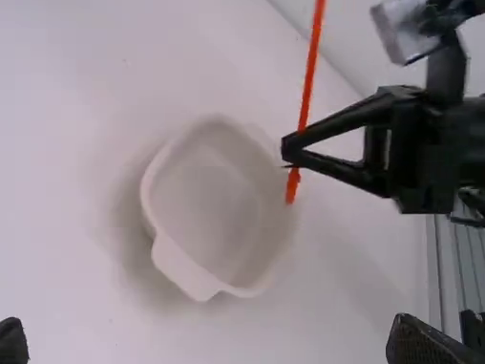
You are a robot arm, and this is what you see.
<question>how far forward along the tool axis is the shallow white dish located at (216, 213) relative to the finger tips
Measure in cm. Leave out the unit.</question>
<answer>26.3</answer>
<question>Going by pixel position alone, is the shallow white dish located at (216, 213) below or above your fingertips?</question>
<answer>above</answer>
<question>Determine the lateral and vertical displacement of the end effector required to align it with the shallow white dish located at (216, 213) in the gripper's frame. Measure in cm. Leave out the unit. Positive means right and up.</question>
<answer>[0.9, -10.5]</answer>
